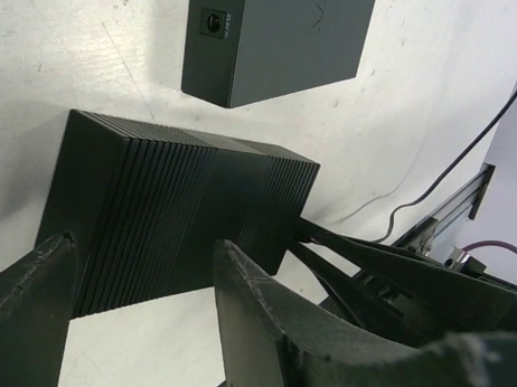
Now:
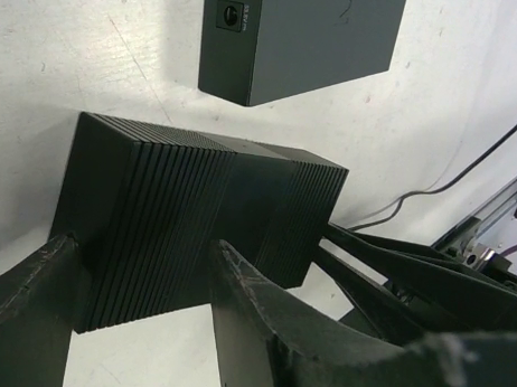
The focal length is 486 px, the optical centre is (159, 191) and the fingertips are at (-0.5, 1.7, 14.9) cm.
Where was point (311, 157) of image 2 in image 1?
[286, 152]
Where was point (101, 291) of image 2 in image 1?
[90, 282]
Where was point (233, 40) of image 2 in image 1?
[215, 46]
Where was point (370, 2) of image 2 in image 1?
[340, 14]
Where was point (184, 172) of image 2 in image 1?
[168, 167]
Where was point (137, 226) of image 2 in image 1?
[125, 217]
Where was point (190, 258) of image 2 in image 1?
[173, 249]
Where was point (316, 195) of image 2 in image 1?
[290, 188]
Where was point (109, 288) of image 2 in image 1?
[97, 278]
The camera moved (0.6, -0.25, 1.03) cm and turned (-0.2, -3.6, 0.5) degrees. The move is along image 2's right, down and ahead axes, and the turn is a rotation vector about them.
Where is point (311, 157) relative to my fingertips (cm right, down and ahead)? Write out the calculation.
Match in image 1: (286, 152)
Lens distortion: small
Without the rotation = (286, 152) rotated by (0.2, 3.6, -0.5) degrees = (319, 148)
Parallax in y = 148 - 157 = -9 px, too small to triangulate
Depth: about 23.5 cm
Right of the camera = (x - centre x) * depth / focal length = (311 - 159) * 23.5 / 486 = 7.3 cm
Down from the camera = (y - centre y) * depth / focal length = (157 - 191) * 23.5 / 486 = -1.6 cm
From the fingertips = (right, down, depth) - fingertips = (7.3, -1.6, 23.5) - (-0.5, 1.7, 14.9) = (7.8, -3.3, 8.6) cm
Between the fingers? no
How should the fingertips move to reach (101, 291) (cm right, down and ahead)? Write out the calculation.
Match in image 1: (90, 282)
Lens distortion: small
Without the rotation = (90, 282) rotated by (0.2, 3.6, -0.5) degrees = (122, 280)
Parallax in x = 122 - 101 = 21 px
Pixels from centre = 122 - 159 = -37 px
Depth = (focal length * move right - pixels from centre * move ahead) / parallax = (486 * 0.6 - (-37) * 1.03) / 21 = (291.6 - (-38.11)) / 21 = 329.71 / 21 = 15.7 cm
Right of the camera = (x - centre x) * depth / focal length = (101 - 159) * 15.7 / 486 = -1.9 cm
Down from the camera = (y - centre y) * depth / focal length = (291 - 191) * 15.7 / 486 = 3.2 cm
From the fingertips = (right, down, depth) - fingertips = (-1.9, 3.2, 15.7) - (-0.5, 1.7, 14.9) = (-1.4, 1.5, 0.8) cm
Between the fingers? maybe
